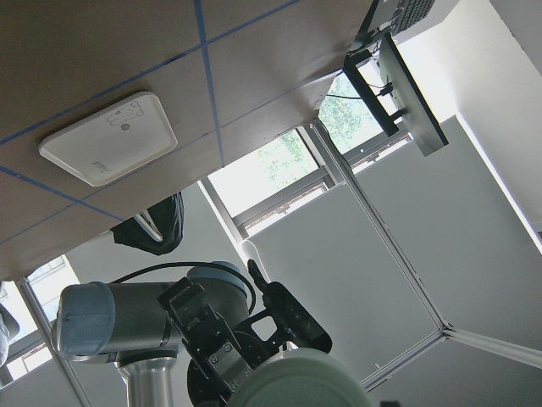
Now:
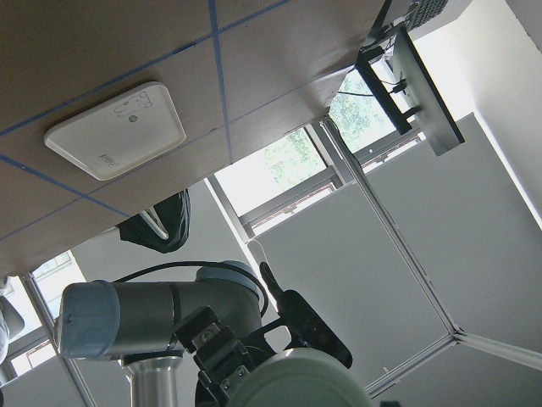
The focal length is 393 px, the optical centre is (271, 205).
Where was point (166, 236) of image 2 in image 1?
[160, 239]
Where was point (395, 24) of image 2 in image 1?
[381, 28]
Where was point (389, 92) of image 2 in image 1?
[377, 95]
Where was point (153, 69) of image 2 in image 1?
[144, 80]
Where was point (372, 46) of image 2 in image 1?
[359, 50]
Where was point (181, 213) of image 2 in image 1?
[175, 215]
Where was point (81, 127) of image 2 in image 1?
[75, 136]
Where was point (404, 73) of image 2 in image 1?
[390, 76]
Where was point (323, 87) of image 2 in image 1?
[311, 92]
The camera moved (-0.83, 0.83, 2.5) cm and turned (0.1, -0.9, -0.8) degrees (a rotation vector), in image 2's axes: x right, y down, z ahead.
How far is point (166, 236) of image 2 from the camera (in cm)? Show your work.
Match in image 1: (160, 239)
Lens distortion: small
Without the rotation = (160, 239) rotated by (-0.1, 0.9, 0.8) degrees = (166, 238)
Shift in y = 238 - 236 = 2 px, too small to triangulate
Depth ≈ 209.0 cm
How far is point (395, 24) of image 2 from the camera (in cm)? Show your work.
Match in image 1: (381, 28)
Lens distortion: small
Without the rotation = (381, 28) rotated by (-0.1, 0.9, 0.8) degrees = (390, 30)
Shift in y = 30 - 24 = 6 px, too small to triangulate
Depth ≈ 122.9 cm
